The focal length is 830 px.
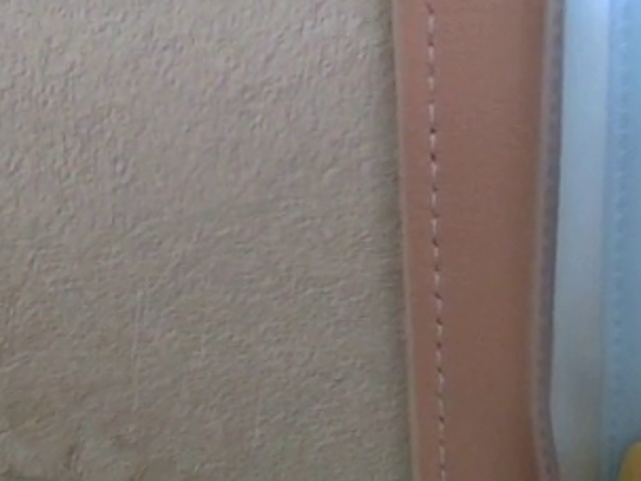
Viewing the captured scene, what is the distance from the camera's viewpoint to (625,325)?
0.315ft

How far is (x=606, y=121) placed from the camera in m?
0.09

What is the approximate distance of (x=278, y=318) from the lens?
0.301 ft

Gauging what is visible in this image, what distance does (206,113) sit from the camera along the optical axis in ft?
0.28

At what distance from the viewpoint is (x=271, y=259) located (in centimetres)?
9.0

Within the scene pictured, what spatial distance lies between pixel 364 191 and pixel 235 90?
1.8cm

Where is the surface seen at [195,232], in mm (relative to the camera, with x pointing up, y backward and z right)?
(1, -87, -13)

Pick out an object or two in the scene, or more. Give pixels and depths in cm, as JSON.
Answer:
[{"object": "card holder", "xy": [464, 276], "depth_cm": 9.3}]

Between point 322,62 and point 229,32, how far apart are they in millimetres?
10

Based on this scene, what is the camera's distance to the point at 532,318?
0.10 metres

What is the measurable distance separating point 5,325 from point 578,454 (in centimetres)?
6.6

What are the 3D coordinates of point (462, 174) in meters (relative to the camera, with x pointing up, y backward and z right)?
(0.007, -0.090, 0.015)

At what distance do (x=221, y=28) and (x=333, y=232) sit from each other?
2.5 cm

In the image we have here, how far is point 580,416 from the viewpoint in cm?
9.9

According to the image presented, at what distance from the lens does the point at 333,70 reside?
85 millimetres
